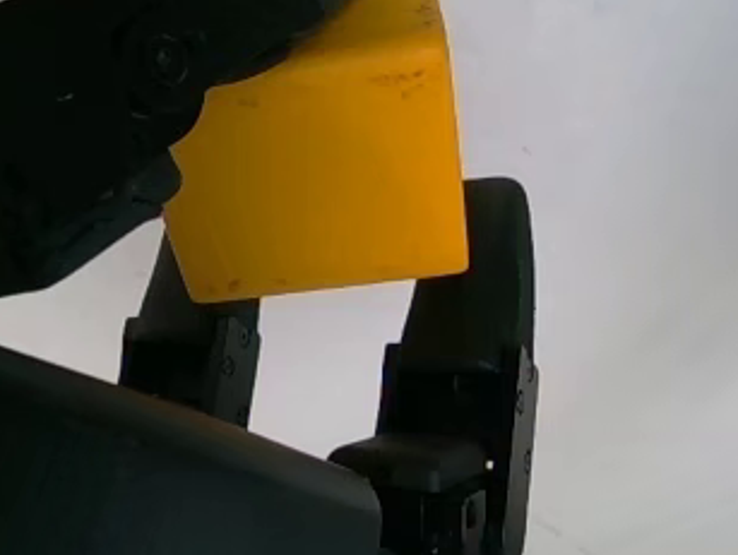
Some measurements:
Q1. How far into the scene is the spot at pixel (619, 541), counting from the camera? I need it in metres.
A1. That's 0.664 metres.

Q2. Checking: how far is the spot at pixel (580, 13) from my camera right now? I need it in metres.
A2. 0.306 metres.

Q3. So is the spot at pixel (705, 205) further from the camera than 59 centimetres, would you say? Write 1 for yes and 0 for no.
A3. 0

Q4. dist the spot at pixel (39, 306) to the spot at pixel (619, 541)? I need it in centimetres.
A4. Somewhere around 45.0 centimetres.

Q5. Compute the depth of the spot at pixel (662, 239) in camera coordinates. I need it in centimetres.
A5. Maybe 40.8 centimetres.

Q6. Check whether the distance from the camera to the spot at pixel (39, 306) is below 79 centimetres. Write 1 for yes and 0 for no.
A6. 1

